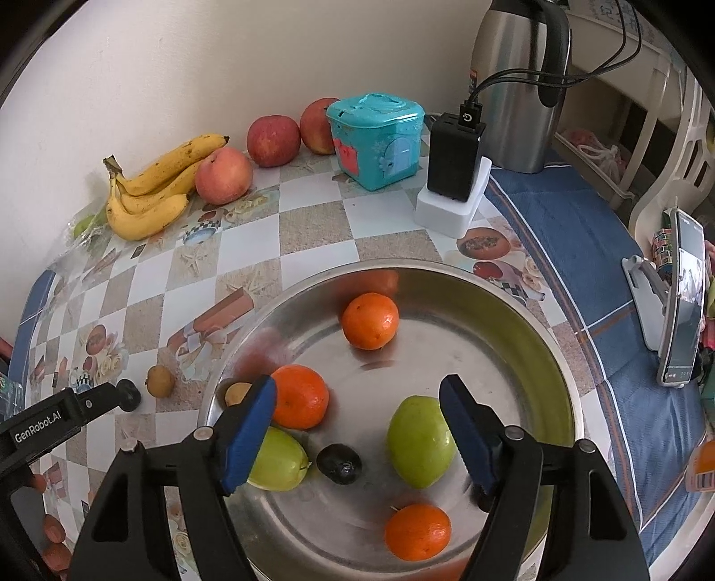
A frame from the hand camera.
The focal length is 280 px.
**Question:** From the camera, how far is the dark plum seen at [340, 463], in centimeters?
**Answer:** about 13.1 cm

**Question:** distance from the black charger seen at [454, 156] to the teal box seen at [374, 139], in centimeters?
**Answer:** about 7.8 cm

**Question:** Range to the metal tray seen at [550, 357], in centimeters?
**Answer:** about 13.6 cm

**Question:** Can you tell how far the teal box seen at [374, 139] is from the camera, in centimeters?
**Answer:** about 21.1 cm

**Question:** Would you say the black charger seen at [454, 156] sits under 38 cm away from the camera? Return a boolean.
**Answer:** true

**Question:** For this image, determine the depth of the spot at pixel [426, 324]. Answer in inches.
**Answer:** about 7.3 in

